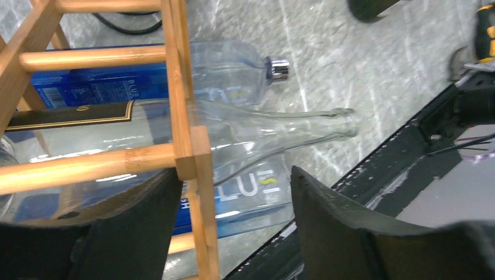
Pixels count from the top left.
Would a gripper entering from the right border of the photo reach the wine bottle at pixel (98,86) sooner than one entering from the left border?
no
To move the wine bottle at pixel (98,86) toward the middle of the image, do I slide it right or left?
right
